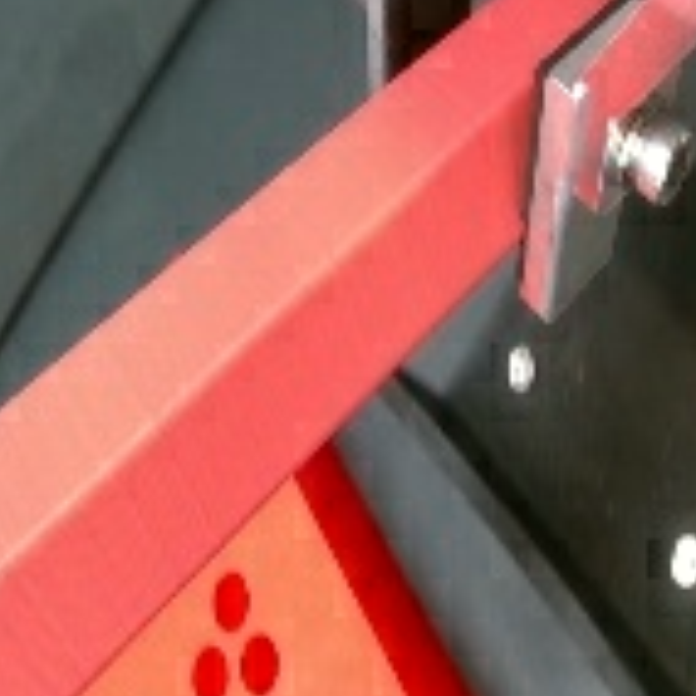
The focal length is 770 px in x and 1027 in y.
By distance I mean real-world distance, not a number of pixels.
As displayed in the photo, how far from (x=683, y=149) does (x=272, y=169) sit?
265 mm

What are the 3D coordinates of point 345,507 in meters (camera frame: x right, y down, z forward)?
(0.000, 0.044, 0.287)

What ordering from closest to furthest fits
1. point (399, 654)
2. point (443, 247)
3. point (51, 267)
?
point (443, 247) → point (399, 654) → point (51, 267)

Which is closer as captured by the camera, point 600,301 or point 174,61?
point 600,301

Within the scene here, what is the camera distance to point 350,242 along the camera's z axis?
11.8cm

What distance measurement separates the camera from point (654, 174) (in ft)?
0.366

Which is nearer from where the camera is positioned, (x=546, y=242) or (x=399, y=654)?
(x=546, y=242)

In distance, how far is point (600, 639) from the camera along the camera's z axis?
0.196 m

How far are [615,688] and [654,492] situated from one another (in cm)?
7.3

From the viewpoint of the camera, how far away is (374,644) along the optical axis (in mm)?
240

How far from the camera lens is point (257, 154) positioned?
14.37 inches

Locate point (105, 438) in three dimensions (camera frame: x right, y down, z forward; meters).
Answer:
(-0.032, 0.009, 0.107)

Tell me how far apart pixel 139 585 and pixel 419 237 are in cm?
5.8

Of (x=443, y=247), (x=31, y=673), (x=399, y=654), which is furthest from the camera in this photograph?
(x=399, y=654)

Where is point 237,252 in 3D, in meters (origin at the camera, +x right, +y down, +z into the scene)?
(-0.017, -0.011, 0.120)

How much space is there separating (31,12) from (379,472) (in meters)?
0.240

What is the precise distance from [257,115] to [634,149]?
0.277m

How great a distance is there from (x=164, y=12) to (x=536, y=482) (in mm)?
257

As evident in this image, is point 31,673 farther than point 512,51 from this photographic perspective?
No

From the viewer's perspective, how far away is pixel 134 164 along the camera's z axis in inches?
15.87

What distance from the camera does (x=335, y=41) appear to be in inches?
13.97

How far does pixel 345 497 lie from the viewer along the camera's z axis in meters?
0.293

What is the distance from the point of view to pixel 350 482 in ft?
1.008
